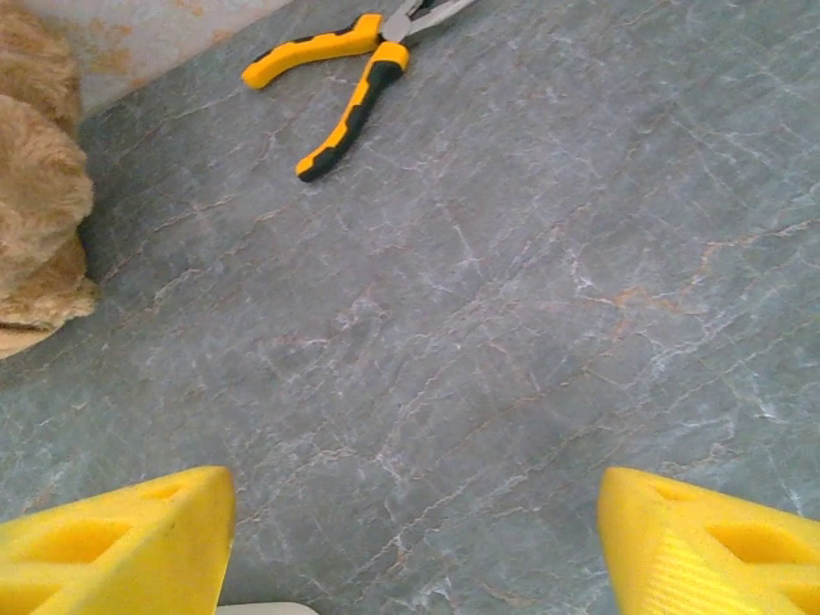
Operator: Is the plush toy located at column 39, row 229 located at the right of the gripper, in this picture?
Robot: no
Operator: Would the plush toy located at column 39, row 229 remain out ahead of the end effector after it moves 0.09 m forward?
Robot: yes
